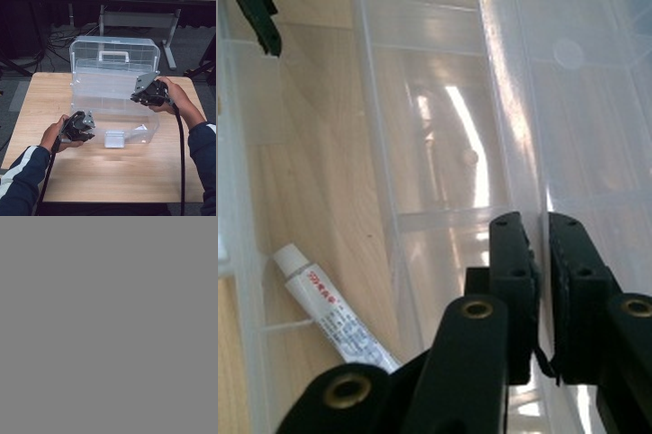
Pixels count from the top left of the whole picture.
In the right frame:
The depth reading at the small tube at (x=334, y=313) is 24 centimeters.
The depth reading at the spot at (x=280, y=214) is 27 centimeters.
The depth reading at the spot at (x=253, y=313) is 16 centimeters.
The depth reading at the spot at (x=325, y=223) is 27 centimeters.
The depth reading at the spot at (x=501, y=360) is 6 centimeters.
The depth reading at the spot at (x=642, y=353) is 6 centimeters.
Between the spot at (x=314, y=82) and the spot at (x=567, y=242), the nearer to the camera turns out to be the spot at (x=567, y=242).
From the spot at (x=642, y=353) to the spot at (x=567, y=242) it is 4 centimeters.
